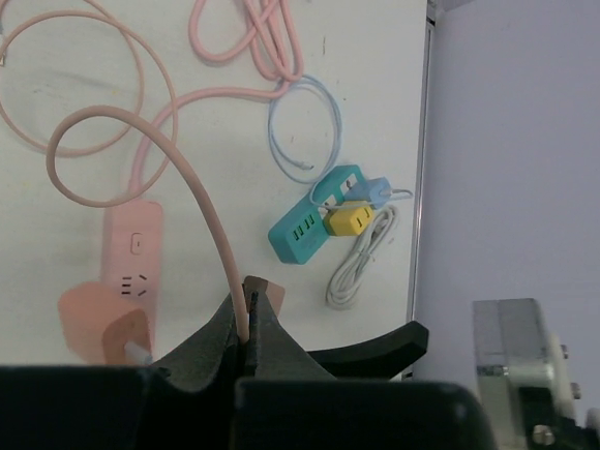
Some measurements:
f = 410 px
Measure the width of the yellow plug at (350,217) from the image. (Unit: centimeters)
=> That'd be about 5.7 centimeters.
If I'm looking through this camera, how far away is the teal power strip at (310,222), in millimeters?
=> It's roughly 481 millimeters from the lens.
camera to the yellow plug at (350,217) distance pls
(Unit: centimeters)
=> Approximately 45.9 centimeters.
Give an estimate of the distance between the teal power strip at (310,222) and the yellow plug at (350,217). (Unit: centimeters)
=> I get 4.8 centimeters.
